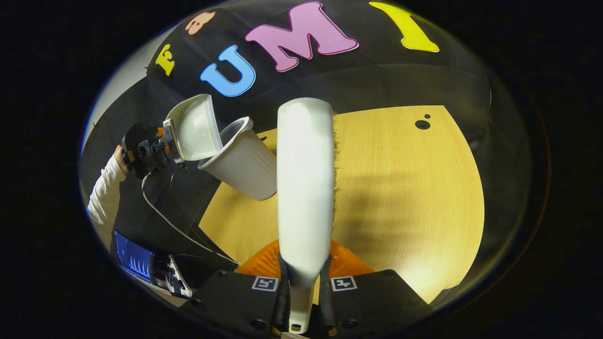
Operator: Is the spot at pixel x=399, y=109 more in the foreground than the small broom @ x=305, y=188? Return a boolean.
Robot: false
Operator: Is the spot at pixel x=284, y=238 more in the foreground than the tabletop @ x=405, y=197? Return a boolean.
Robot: true
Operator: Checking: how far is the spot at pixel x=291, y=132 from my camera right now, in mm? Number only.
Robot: 83
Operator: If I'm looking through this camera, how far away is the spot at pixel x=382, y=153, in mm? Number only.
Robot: 381
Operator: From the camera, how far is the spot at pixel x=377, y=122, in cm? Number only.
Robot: 47.1
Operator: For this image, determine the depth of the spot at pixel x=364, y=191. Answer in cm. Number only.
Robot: 34.0
